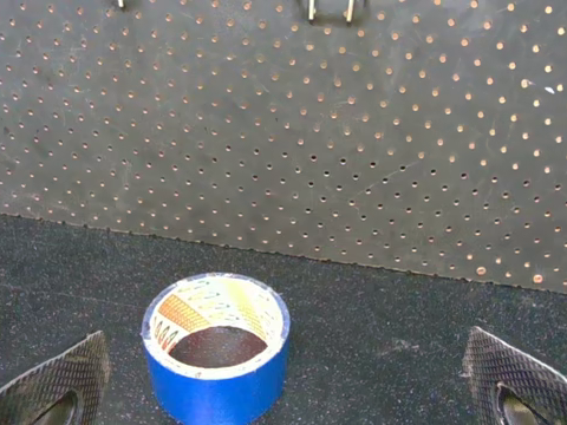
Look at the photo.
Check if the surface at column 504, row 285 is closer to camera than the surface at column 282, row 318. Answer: No.
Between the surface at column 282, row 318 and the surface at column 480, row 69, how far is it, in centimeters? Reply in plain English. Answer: The 3D distance between the surface at column 480, row 69 and the surface at column 282, row 318 comes to 23.5 centimetres.
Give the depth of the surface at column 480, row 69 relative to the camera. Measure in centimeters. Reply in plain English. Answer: The surface at column 480, row 69 is at a depth of 29.0 centimetres.
